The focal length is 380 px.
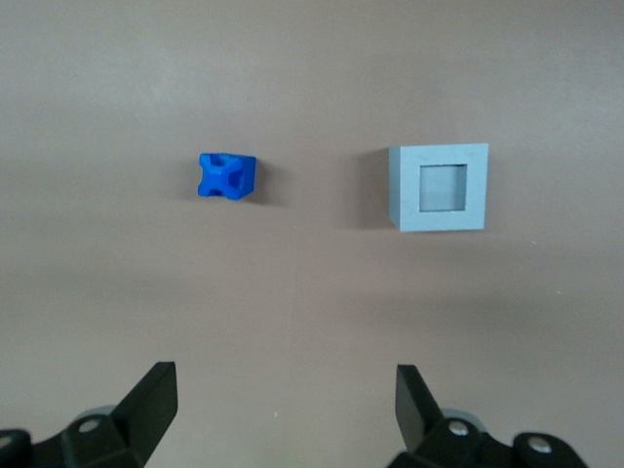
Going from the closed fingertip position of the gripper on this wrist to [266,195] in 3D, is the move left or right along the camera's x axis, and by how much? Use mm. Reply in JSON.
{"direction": "left", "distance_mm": 54}

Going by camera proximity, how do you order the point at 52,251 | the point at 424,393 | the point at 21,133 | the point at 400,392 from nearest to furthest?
the point at 424,393
the point at 400,392
the point at 21,133
the point at 52,251

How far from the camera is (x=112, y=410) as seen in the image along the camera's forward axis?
10.5 centimetres

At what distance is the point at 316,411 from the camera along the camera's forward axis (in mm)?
549

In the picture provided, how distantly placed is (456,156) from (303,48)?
218 millimetres

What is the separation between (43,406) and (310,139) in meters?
0.559

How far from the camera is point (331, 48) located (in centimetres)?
43.9

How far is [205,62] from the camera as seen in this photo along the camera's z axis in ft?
1.464

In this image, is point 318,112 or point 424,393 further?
point 318,112

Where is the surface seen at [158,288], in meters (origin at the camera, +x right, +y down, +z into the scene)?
(-0.216, 0.073, 0.513)

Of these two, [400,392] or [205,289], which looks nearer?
[400,392]

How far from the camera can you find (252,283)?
507mm

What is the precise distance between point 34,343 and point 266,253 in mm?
367

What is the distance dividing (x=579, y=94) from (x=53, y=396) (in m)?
0.823

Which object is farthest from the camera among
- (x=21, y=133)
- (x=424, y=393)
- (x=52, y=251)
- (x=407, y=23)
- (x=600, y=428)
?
(x=600, y=428)

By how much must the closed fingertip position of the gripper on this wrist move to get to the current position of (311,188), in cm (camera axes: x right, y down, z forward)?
(0.3, -11.1, 32.1)

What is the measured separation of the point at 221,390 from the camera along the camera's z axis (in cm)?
54.5

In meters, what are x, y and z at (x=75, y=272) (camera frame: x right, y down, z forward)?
(-0.330, 0.052, 0.510)

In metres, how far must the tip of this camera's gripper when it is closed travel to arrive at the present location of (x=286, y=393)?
0.428

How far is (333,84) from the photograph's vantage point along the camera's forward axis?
0.448m

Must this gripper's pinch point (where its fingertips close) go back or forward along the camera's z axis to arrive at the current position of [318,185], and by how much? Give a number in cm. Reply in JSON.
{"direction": "forward", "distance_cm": 32.1}

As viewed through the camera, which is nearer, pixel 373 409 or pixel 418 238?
pixel 418 238

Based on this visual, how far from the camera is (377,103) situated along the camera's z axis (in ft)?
1.480

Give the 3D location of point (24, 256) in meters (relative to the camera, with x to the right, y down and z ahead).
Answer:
(-0.398, 0.030, 0.507)

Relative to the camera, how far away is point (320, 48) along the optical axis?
1.441 feet

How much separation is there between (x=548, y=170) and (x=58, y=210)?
631mm

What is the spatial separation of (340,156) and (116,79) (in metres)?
0.289
